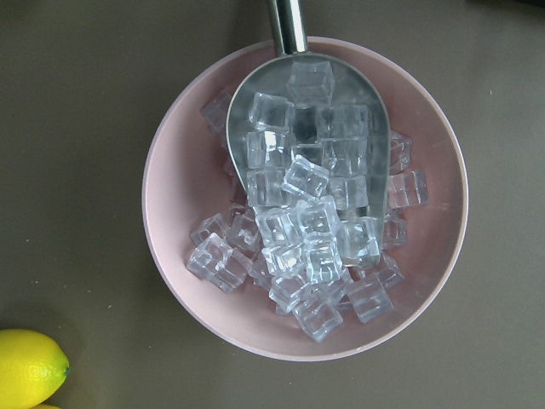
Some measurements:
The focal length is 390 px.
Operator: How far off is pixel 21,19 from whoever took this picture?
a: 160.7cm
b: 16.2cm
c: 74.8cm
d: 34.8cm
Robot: d
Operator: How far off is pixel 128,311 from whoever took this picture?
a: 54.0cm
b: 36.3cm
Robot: b
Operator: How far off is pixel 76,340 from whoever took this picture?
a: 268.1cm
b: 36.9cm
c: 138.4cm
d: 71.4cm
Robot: b
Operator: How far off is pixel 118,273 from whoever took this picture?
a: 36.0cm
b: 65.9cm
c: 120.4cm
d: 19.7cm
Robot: a
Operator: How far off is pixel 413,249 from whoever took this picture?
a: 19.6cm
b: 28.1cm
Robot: b
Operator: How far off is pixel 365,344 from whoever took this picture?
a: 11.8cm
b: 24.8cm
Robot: b
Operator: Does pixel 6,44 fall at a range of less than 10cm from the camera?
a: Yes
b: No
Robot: b
